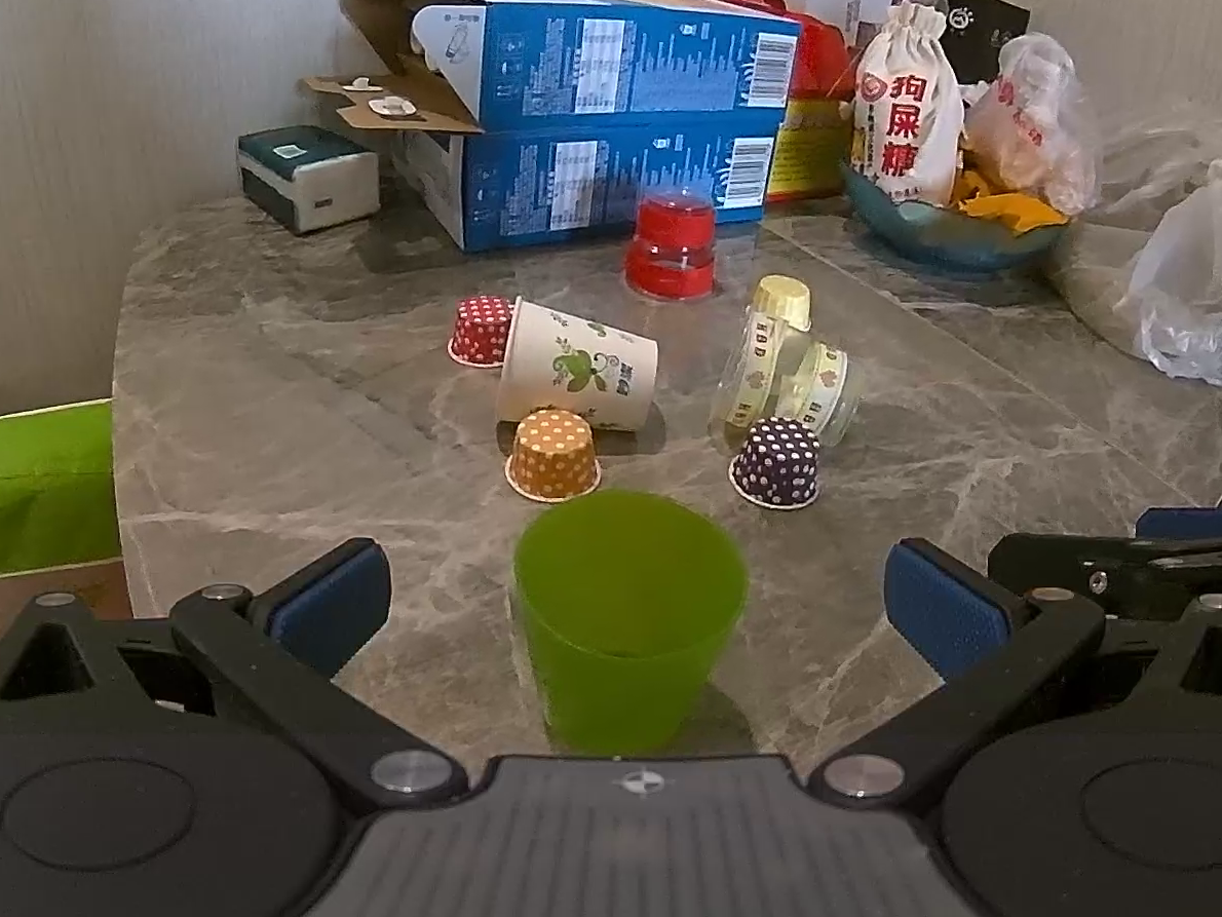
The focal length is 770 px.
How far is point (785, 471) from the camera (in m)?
0.371
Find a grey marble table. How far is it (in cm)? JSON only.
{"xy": [276, 423], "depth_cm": 39.0}
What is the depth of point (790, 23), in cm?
62.2
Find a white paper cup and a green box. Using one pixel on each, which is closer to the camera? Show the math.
White paper cup: at (576, 377), depth: about 38.2 cm
Green box: at (9, 495), depth: about 32.9 cm
Depths: 32.9 < 38.2
Closer: green box
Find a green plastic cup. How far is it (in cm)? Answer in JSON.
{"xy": [627, 618], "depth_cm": 24.9}
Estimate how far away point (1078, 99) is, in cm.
58.3
